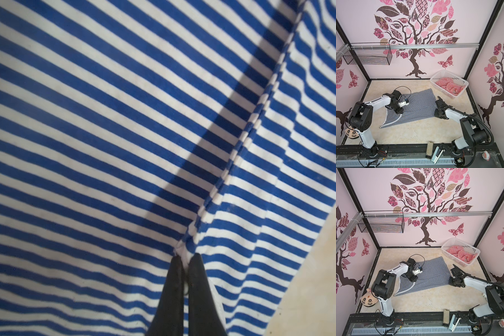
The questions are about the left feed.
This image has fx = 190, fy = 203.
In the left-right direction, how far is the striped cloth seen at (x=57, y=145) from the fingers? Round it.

Left by 0.06 m

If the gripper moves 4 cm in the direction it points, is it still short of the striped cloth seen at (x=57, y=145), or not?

No

